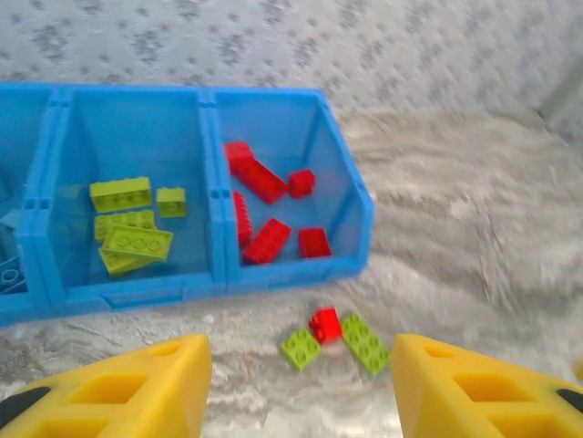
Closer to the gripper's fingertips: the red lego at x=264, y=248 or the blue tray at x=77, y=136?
the red lego

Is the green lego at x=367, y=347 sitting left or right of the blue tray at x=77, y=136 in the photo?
right

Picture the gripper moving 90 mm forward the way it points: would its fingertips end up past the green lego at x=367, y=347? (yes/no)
no

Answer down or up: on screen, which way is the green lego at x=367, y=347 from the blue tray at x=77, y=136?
down

